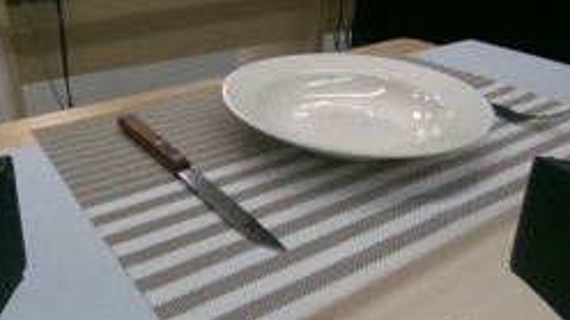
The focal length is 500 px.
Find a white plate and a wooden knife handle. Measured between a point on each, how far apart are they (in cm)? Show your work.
White plate: pixel (357, 107), depth ≈ 46.0 cm
Wooden knife handle: pixel (134, 125), depth ≈ 41.9 cm
Gap across the image ≈ 20.0 cm
Depth gap = 46.0 − 41.9 = 4.1 cm
Straight-line distance = √(gap across the image² + depth gap²) = √(20.0² + 4.1²) = 20.4 cm
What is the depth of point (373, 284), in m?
0.248
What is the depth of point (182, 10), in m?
1.752
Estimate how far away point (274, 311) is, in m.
0.250
